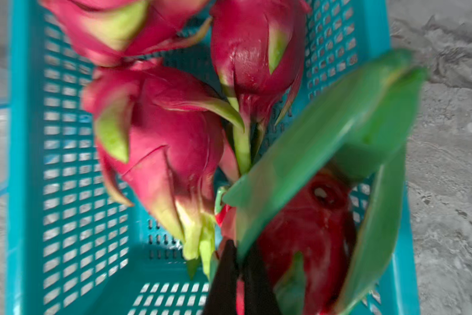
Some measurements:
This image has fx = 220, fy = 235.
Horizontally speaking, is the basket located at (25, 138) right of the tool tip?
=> no
